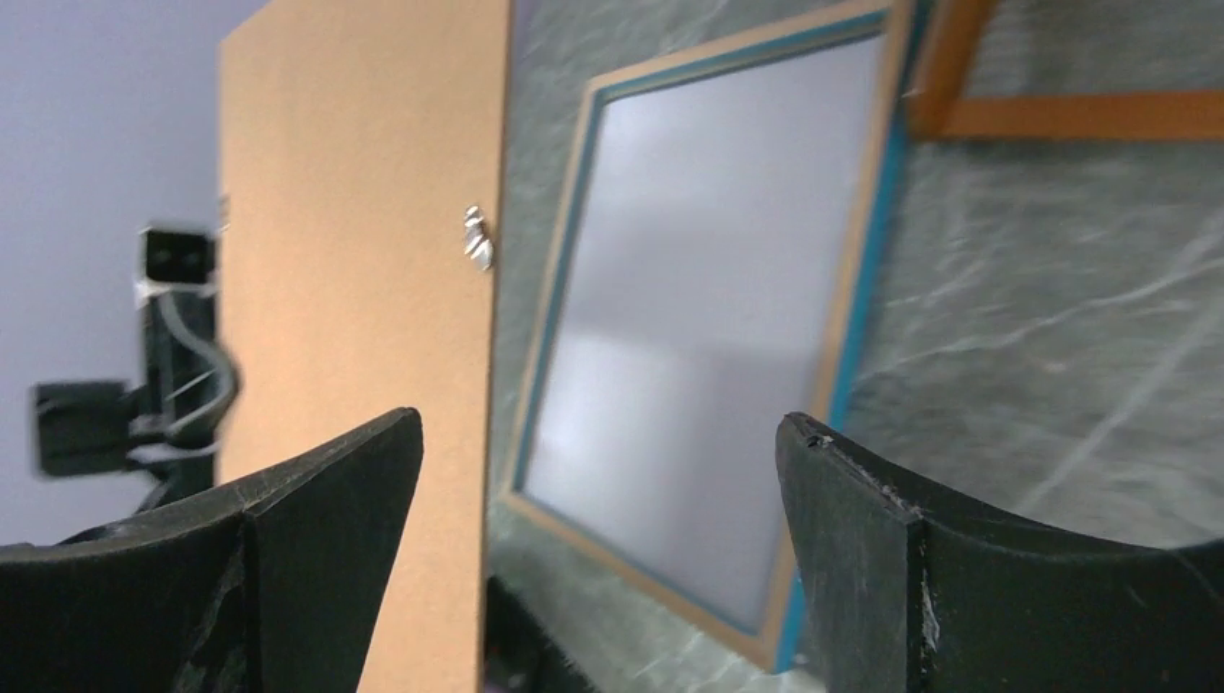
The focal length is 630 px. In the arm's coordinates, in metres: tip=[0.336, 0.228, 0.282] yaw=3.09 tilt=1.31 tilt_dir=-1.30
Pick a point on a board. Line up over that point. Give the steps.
Board: pixel (361, 260)
Where the gripper would land: (1016, 478)
Offset right in the picture ≈ -0.125 m
Offset up in the picture ≈ 0.078 m
Picture right, in the arm's axes = (cos(yaw), sin(yaw)) = (cos(3.09), sin(3.09)) = (-0.999, 0.052)
Picture up, in the arm's axes = (-sin(yaw), cos(yaw)) = (-0.052, -0.999)
Move = offset right · picture right + offset up · picture up = -0.125 · (-0.999, 0.052) + 0.078 · (-0.052, -0.999) = (0.121, -0.084) m
New position = tip + move = (0.336, 0.228) + (0.121, -0.084) = (0.457, 0.144) m
Length of the move = √(0.121² + (-0.084)²) = 0.147 m
Lined up to begin with (within 0.02 m)? 0.147 ≥ 0.02, so no
